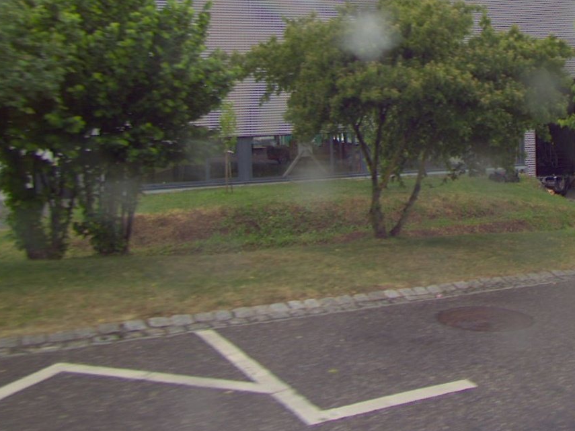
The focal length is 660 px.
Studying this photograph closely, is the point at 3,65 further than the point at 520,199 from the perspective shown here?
No

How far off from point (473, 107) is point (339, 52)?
1854mm

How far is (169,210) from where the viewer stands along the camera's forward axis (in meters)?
15.1

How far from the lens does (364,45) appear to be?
775 centimetres

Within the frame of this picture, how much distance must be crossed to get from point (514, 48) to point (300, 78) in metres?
3.00

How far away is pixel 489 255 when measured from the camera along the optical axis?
7.98m

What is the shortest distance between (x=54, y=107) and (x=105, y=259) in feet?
5.61

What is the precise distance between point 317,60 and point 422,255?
272 cm

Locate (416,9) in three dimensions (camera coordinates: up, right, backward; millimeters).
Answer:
(2439, 1583, -7858)

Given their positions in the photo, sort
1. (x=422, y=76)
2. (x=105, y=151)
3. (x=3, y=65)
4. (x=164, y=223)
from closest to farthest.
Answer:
1. (x=3, y=65)
2. (x=422, y=76)
3. (x=105, y=151)
4. (x=164, y=223)

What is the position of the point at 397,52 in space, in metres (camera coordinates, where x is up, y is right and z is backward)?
(1.94, 1.36, -7.94)

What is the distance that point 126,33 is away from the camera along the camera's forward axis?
7389 mm

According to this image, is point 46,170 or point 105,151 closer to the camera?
point 105,151

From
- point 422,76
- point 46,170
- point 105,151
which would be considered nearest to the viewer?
point 422,76

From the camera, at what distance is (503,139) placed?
9.57 meters

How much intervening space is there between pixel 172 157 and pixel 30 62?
7.12 ft

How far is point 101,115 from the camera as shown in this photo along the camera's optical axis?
8.36 metres

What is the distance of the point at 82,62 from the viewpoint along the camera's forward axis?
7.81 meters

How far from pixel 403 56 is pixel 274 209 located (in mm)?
7777

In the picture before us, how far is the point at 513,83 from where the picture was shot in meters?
7.69

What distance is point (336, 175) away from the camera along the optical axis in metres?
19.9

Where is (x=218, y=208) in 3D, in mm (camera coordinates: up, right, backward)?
(168, -1494, -15235)

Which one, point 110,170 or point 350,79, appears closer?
point 350,79
